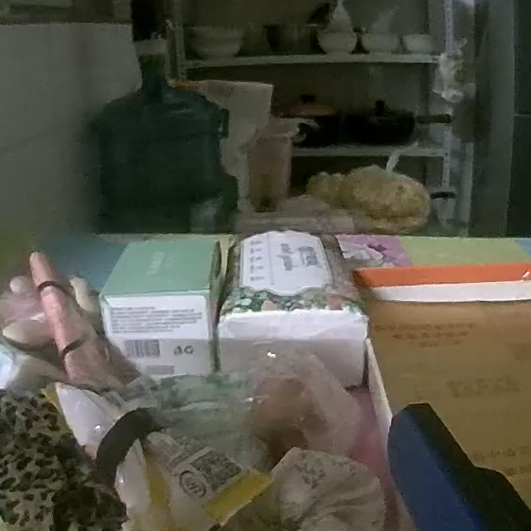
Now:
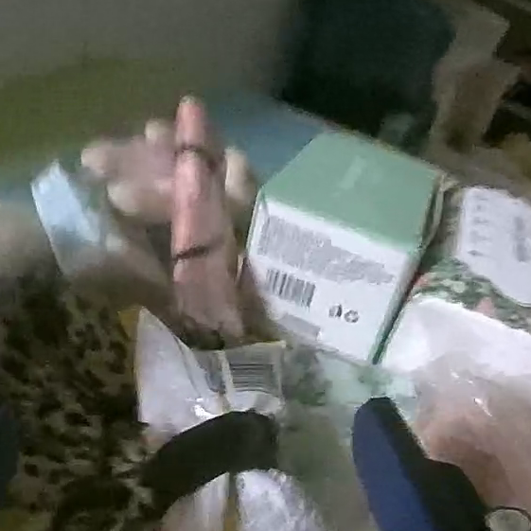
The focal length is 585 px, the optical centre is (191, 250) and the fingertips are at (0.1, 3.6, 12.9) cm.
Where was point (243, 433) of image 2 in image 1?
[137, 419]
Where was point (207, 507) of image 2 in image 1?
[134, 461]
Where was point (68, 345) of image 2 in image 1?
[19, 424]
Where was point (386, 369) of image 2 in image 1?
[224, 371]
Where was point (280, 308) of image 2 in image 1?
[142, 364]
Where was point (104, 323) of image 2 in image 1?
[35, 405]
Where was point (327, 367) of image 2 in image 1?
[184, 383]
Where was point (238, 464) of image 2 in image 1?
[142, 433]
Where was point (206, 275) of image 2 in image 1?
[86, 358]
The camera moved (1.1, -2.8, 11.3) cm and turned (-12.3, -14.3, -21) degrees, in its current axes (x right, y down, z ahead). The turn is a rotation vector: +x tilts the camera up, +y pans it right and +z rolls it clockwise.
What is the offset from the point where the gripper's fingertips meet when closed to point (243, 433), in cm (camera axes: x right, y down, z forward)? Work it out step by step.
Match in image 1: (137, 419)
Lens distortion: small
With the camera's turn undone = (137, 419) rotated by (12.3, 14.3, 21) degrees = (248, 288)
Shift in y = 288 - 433 = -145 px
Pixels from centre = 288 - 250 = 38 px
Depth = (focal length · move down - pixels from centre · move ahead) / shift = (585 · (-2.8) - 38 · 11.3) / (-145) = (-1638 - 429.4) / (-145) = -2067.4 / (-145) = 14.3 cm
Right of the camera = (x - centre x) · depth / focal length = (243 - 191) · 14.3 / 585 = 1.3 cm
Down from the camera = (y - centre y) · depth / focal length = (433 - 250) · 14.3 / 585 = 4.5 cm
From the fingertips = (right, down, depth) - fingertips = (1.3, 4.5, 14.3) - (0.1, 3.6, 12.9) = (1.2, 0.9, 1.4) cm
If I closed now, would that point be between the fingertips? maybe
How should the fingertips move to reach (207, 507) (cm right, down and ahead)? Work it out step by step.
Match in image 1: (134, 461)
Lens distortion: large, but it mostly cancels out here
With the camera's turn undone = (134, 461) rotated by (12.3, 14.3, 21) degrees = (231, 322)
Shift in y = 322 - 507 = -185 px
Pixels from centre = 322 - 250 = 72 px
Depth = (focal length · move down - pixels from centre · move ahead) / shift = (585 · (-2.8) - 72 · 11.3) / (-185) = (-1638 - 813.6) / (-185) = -2451.6 / (-185) = 13.3 cm
Right of the camera ≈ 0.4 cm
Down from the camera ≈ 6.2 cm
From the fingertips = (right, down, depth) - fingertips = (0.4, 6.2, 13.3) - (0.1, 3.6, 12.9) = (0.3, 2.6, 0.4) cm
If I closed now, would that point be between the fingertips? no
